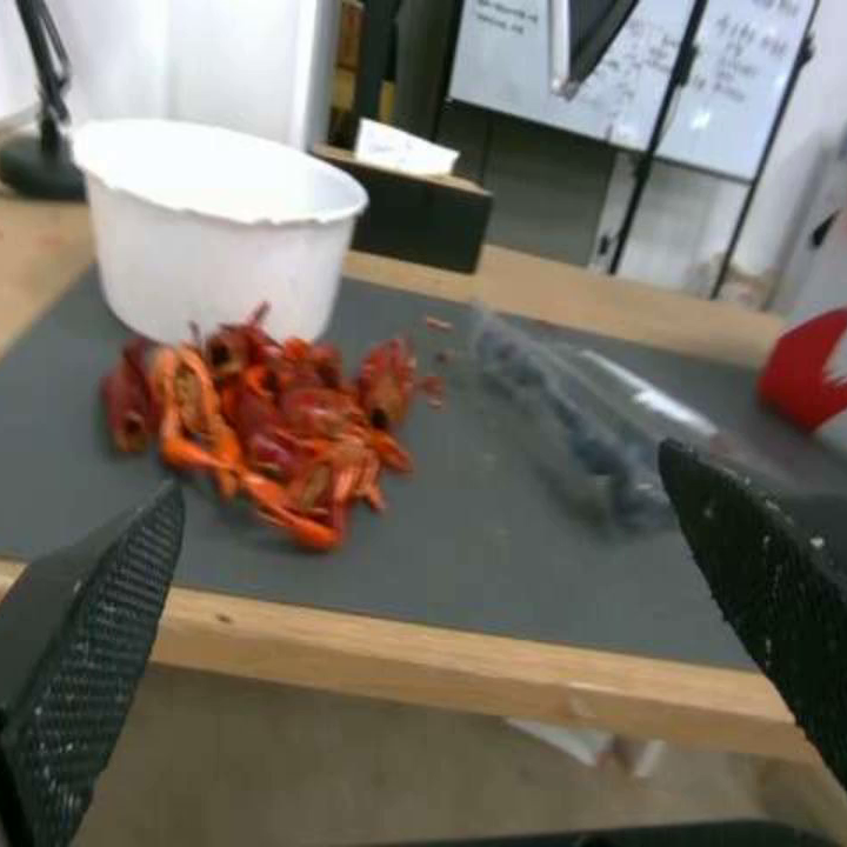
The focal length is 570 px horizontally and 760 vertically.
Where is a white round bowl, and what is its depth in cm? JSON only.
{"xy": [188, 219], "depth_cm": 37.7}
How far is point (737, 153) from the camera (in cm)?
246.7
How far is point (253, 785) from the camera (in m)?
1.05
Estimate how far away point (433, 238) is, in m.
0.71
